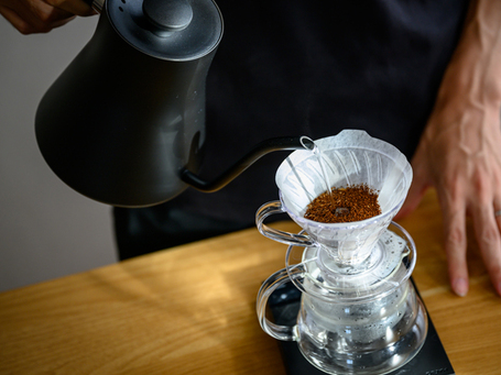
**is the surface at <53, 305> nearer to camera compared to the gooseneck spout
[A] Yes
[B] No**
B

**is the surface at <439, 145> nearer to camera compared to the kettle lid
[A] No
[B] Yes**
A

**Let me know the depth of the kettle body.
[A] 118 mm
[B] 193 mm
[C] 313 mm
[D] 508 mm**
D

